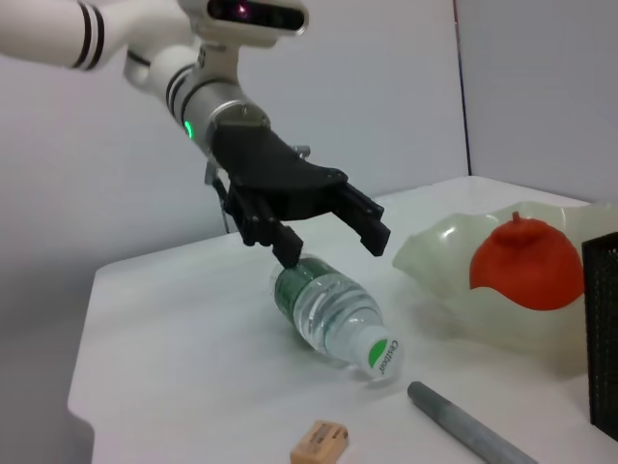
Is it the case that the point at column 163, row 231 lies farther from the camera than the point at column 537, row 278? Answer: Yes.
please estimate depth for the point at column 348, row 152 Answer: About 90.3 cm.
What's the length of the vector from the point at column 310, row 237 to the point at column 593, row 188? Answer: About 35.3 cm.
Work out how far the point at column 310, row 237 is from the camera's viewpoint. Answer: About 78.3 cm.
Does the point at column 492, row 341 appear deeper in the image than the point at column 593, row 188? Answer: No.
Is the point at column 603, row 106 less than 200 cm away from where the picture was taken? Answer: Yes.
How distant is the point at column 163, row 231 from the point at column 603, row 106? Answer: About 59.3 cm.
